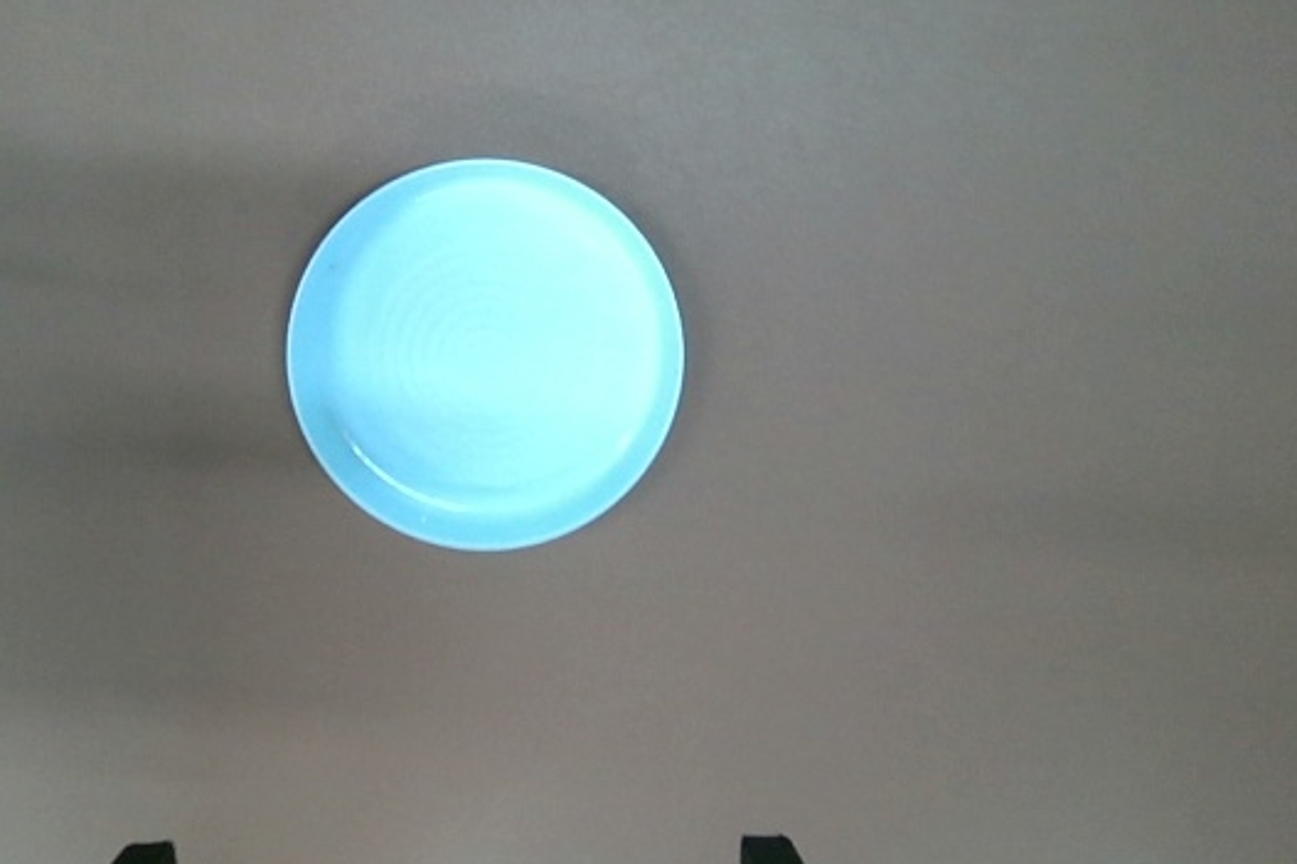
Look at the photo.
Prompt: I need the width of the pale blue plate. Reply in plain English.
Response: I'd put it at 7.4 inches.

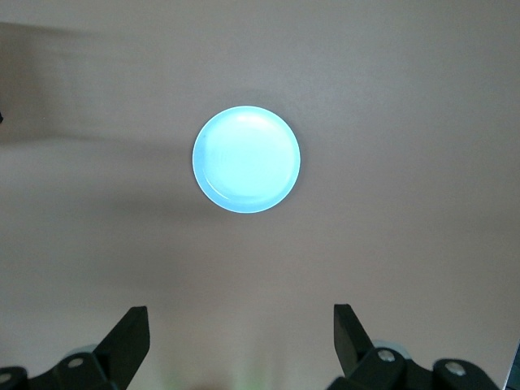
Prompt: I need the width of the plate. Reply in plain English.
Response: I'd put it at 7.4 inches.

